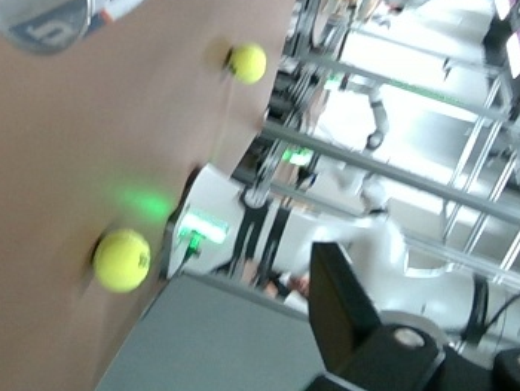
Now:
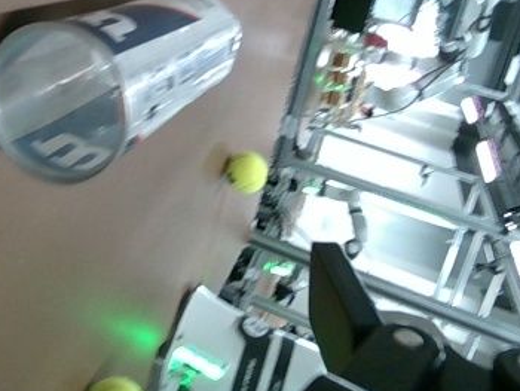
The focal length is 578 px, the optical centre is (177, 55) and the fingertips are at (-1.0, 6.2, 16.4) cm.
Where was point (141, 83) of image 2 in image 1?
out of view
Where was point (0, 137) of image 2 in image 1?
out of view
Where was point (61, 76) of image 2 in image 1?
out of view
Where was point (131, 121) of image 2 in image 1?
[92, 2]
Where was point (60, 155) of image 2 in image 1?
[49, 36]
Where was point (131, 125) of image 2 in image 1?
[93, 6]
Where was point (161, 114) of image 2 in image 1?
out of view
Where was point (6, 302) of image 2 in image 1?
[15, 160]
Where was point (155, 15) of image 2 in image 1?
out of view
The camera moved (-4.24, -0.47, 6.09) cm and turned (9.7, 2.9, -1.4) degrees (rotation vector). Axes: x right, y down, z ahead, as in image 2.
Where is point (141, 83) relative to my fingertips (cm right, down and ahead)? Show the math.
In image 1: out of view, so can't triangulate
Depth by eye ≈ 27.1 cm
Right of the camera = (x - centre x) · depth / focal length = (141 - 177) · 27.1 / 578 = -1.7 cm
Down from the camera = (y - centre y) · depth / focal length = (83 - 55) · 27.1 / 578 = 1.3 cm
Offset = (right, down, depth) - fingertips = (-1.7, 1.3, 27.1) - (-1.0, 6.2, 16.4) = (-0.7, -4.9, 10.7) cm
Is that point where the fingertips would close? no
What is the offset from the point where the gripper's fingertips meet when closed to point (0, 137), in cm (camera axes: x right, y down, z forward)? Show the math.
In image 1: out of view, so can't triangulate
Depth by eye ≈ 26.8 cm
Right of the camera = (x - centre x) · depth / focal length = (0 - 177) · 26.8 / 578 = -8.2 cm
Down from the camera = (y - centre y) · depth / focal length = (137 - 55) · 26.8 / 578 = 3.8 cm
Offset = (right, down, depth) - fingertips = (-8.2, 3.8, 26.8) - (-1.0, 6.2, 16.4) = (-7.2, -2.4, 10.4) cm
Is that point where the fingertips would close? no
